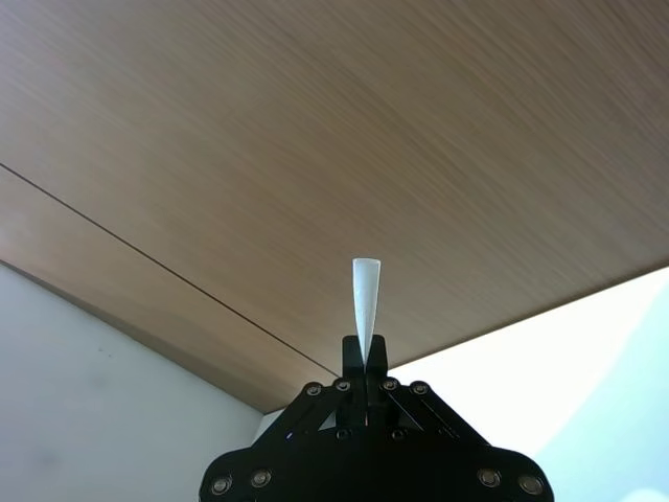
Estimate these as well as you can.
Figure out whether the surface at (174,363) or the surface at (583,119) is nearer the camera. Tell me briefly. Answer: The surface at (583,119), by the look of it.
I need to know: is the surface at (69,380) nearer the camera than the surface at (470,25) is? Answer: no
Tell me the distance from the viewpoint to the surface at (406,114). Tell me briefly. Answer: 32.8 cm.
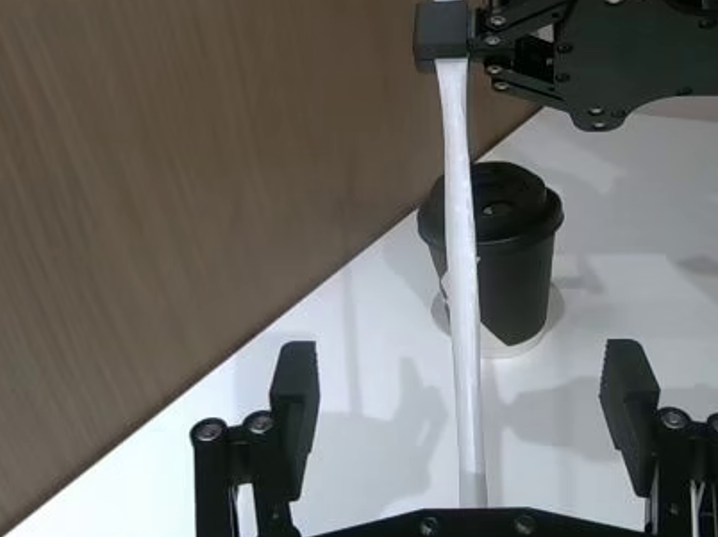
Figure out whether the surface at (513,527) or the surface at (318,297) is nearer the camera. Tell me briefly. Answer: The surface at (513,527), by the look of it.
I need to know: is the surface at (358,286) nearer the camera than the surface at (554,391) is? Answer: no
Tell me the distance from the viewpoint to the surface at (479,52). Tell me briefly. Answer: 22.5 cm.
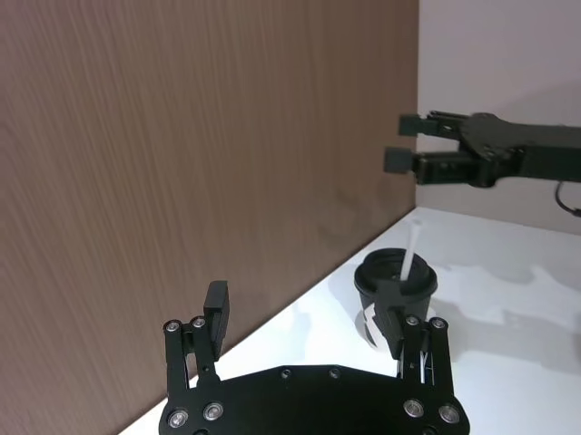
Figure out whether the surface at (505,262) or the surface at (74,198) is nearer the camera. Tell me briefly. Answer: The surface at (74,198), by the look of it.
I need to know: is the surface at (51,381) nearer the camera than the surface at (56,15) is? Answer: no
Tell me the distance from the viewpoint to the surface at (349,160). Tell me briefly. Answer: 58.3 cm.
